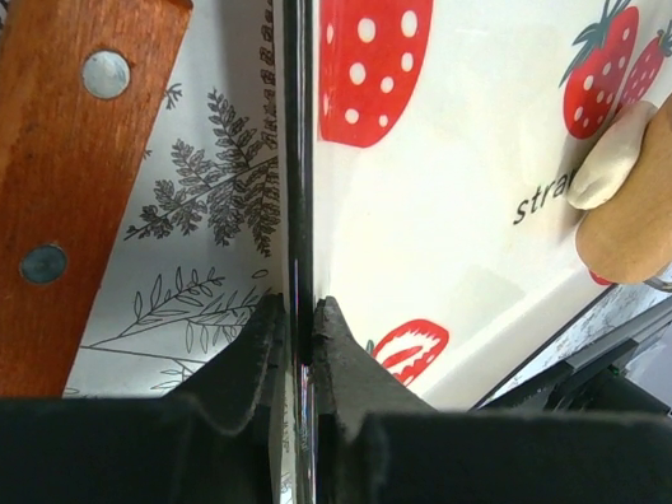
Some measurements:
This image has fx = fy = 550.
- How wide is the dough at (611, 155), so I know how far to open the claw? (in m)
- Close to 0.016m.
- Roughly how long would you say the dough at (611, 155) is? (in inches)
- I'd put the dough at (611, 155) at 1.9in.
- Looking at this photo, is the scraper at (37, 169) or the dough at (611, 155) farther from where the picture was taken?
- The dough lies farther out.
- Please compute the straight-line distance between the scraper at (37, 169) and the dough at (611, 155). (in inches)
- Straight line: 8.2in.
